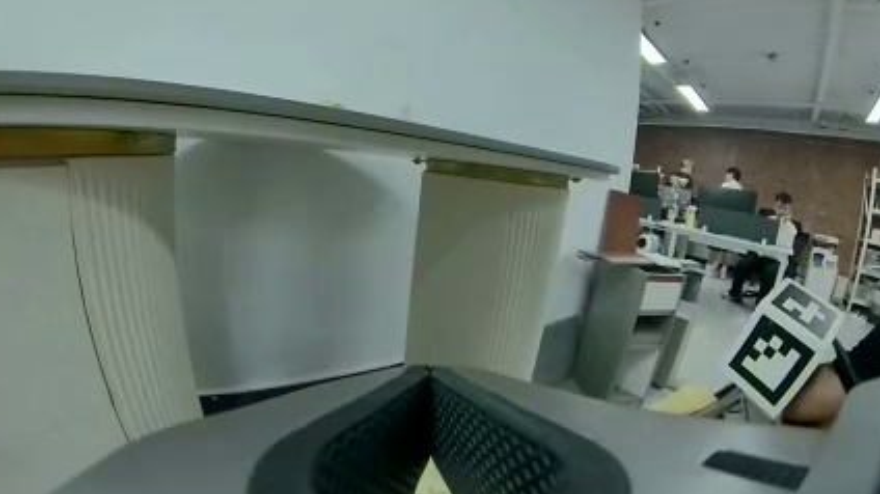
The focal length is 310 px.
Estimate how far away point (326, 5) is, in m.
0.64
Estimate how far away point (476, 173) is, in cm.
47.2
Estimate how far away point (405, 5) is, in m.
0.74
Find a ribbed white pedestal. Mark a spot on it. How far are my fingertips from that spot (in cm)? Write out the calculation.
Where the fingertips would meet: pixel (456, 358), depth ≈ 11.0 cm
Ribbed white pedestal: pixel (488, 239), depth ≈ 47.8 cm
Forward = object depth - fingertip depth = 47.8 - 11.0 = 36.8 cm
Right of the fingertips ≈ 7.5 cm
Down from the fingertips ≈ -1.5 cm
Straight-line distance = √(forward² + right² + down²) = √(36.8² + 7.5² + (-1.5)²) = 37.6 cm
